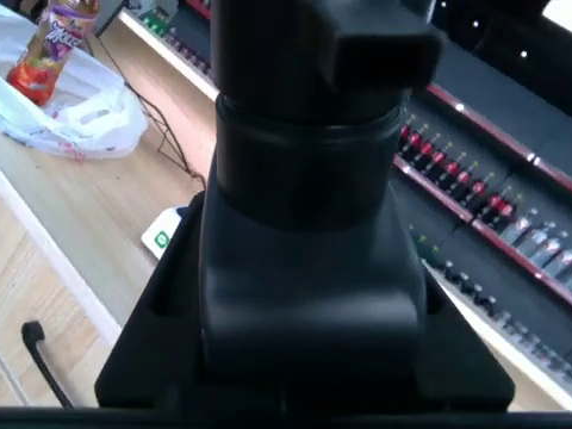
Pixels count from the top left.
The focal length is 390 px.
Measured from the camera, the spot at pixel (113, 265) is 16 in away.
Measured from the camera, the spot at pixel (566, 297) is 79 in away.
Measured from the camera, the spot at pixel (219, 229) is 3 in away.
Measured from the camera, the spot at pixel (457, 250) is 84 in away.
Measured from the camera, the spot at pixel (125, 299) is 15 in away.
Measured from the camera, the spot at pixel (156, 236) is 18 in away.
